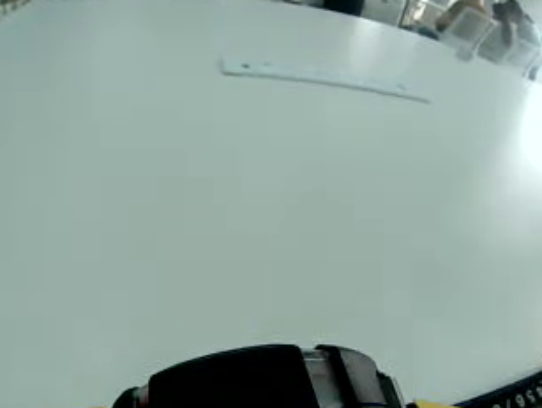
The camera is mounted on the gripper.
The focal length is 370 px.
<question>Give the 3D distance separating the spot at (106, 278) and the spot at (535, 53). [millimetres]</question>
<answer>The distance is about 4078 mm.</answer>
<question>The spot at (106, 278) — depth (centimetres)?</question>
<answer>Depth: 17.9 cm.</answer>
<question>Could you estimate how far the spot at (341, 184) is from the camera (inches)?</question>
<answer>The depth is 11.1 in.</answer>
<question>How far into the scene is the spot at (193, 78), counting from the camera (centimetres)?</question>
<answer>It's about 39.1 cm away.</answer>
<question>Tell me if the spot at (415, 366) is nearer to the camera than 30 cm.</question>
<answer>yes</answer>
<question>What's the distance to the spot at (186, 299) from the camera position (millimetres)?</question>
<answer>180 mm or so.</answer>
